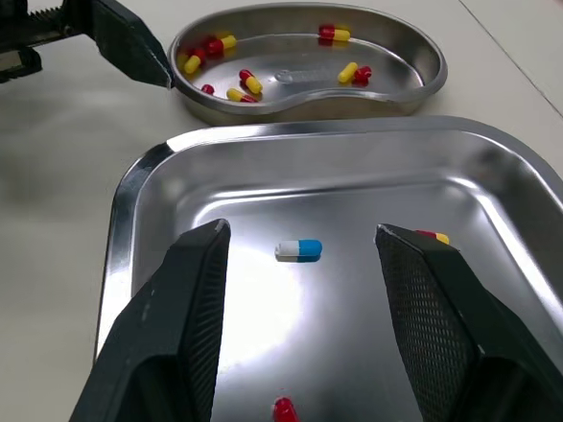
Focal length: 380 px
1. What is the depth value of the point at (346, 152)? No need to be exact.
20 centimetres
2. What is the depth value of the blue-white capsule at (299, 248)? No need to be exact.
18 centimetres
3. What is the depth value of the point at (474, 206)? No need to be exact.
21 centimetres
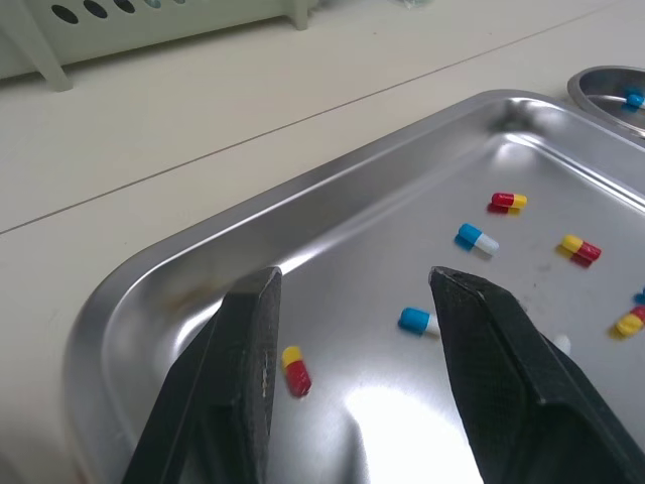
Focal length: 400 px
4. What is the depth value of the red-yellow capsule at (294, 368)? No need to be exact.
15 centimetres
5. What is the depth value of the point at (339, 412)? No need to be exact.
14 centimetres
6. What is the depth value of the point at (260, 283)? No need to be exact.
8 centimetres
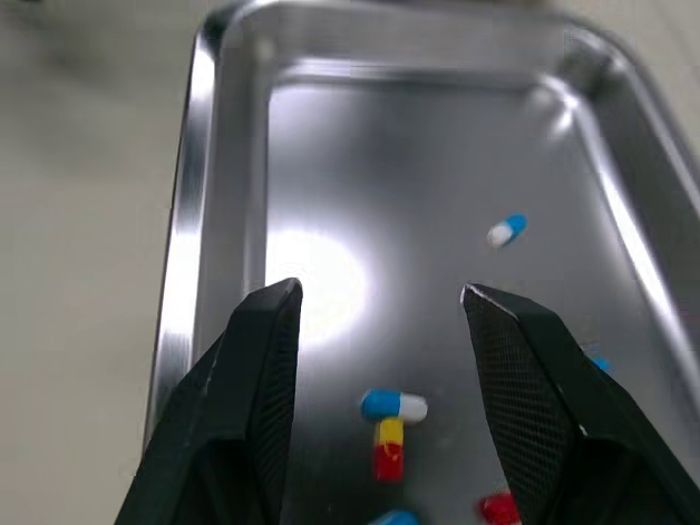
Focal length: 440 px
7. What is the depth value of the blue-white capsule at (395, 407)? No need to be exact.
14 centimetres
8. What is the depth value of the red-yellow capsule at (389, 447)? No need to be exact.
14 centimetres
9. What is the depth value of the point at (524, 272)? No need to be exact.
18 centimetres
